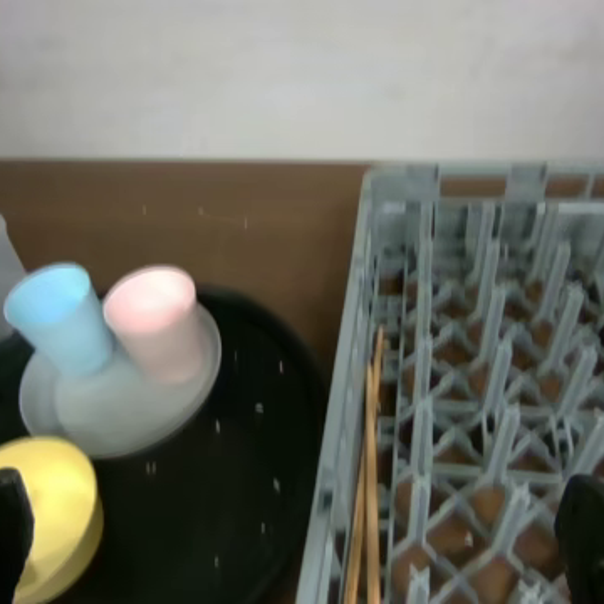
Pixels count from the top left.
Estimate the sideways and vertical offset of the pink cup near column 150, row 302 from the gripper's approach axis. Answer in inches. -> 4.7 in left, 4.9 in down
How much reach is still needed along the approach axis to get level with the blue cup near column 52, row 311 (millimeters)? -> 369 mm
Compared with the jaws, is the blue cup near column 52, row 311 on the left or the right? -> left
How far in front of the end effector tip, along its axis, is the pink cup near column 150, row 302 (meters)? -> 0.351 m
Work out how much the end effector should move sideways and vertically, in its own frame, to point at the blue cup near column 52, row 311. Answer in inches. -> 8.4 in left, 5.6 in down
